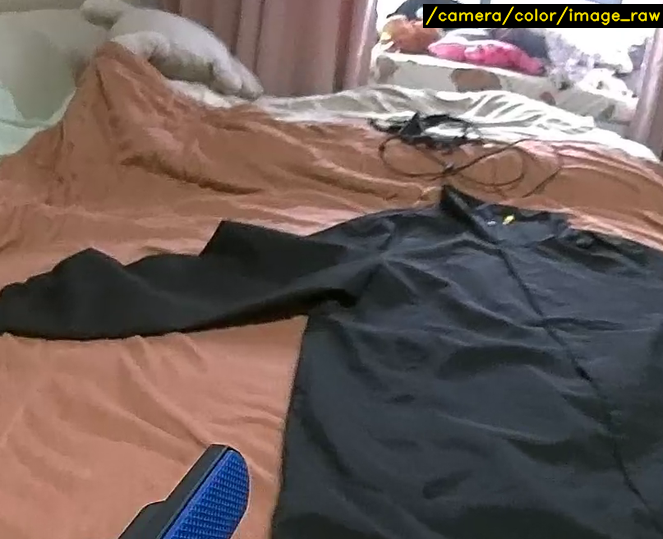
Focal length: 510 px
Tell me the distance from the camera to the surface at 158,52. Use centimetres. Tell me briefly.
It's roughly 109.0 cm from the lens.
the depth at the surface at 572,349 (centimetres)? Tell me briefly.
Approximately 46.9 cm.
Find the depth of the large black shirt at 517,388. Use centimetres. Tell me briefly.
I'd estimate 40.8 cm.
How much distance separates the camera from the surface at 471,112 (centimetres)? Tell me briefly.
That's 143.6 cm.
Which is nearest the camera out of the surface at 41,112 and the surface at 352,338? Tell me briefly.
The surface at 352,338.
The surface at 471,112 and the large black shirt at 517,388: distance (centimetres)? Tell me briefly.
They're about 120.7 cm apart.
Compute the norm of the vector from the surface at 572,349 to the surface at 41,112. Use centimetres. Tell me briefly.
Somewhere around 127.9 cm.
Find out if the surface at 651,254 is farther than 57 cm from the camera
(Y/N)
Y
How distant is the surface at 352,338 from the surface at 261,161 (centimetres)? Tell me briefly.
It comes to 58.2 cm.
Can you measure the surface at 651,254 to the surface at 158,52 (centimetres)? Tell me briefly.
Looks like 113.8 cm.
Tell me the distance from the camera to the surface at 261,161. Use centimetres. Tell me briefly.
96.5 cm.
